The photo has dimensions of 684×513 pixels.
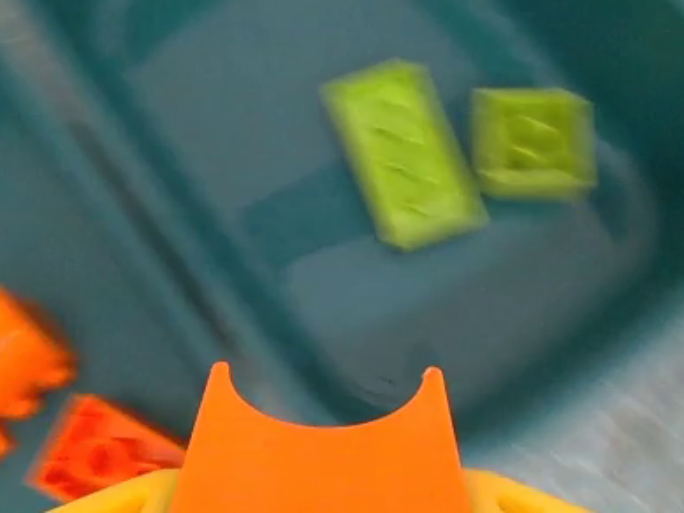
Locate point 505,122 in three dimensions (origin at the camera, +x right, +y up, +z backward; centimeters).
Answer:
(5.6, 4.7, -24.2)

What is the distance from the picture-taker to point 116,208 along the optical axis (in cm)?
19.2

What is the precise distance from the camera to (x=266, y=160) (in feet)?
0.858

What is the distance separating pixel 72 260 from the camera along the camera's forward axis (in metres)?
0.252

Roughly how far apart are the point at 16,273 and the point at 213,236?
0.250 ft

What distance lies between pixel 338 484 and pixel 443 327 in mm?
174

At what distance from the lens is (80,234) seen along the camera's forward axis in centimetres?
25.5

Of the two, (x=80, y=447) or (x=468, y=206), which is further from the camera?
(x=468, y=206)

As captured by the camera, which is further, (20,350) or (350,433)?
(20,350)

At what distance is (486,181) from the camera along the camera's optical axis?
0.242 meters

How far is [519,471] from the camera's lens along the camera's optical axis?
0.778 feet

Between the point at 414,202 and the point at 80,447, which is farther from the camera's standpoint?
the point at 414,202

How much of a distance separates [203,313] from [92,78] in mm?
121

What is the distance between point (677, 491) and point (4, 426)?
9.16 inches

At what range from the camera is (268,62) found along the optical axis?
272mm

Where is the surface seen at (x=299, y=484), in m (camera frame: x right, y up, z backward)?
(-0.005, -0.025, -0.075)

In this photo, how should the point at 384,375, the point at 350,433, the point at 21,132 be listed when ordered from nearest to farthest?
the point at 350,433 → the point at 384,375 → the point at 21,132

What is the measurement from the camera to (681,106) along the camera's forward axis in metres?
0.221

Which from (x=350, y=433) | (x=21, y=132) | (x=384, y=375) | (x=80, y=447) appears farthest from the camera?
(x=21, y=132)

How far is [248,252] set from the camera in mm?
252

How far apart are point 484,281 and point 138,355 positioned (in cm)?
12.6

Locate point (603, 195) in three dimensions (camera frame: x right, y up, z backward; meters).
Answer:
(0.095, 0.022, -0.255)

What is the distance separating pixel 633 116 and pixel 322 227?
0.377 ft
